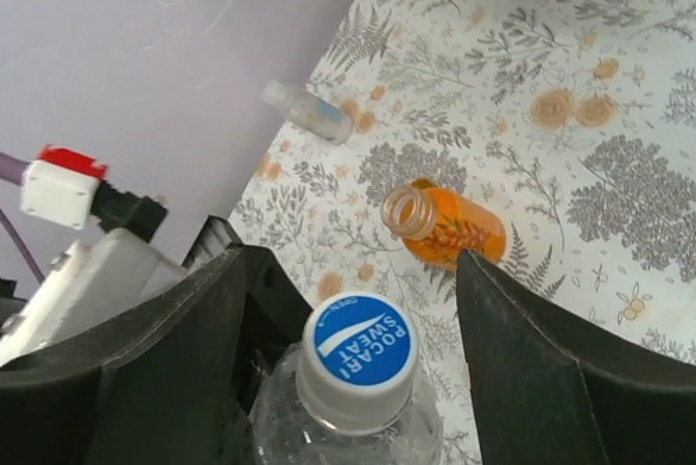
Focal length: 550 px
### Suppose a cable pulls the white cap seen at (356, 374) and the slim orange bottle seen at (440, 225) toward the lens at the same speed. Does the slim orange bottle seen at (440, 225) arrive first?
no

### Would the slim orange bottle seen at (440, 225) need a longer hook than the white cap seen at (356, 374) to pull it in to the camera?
yes

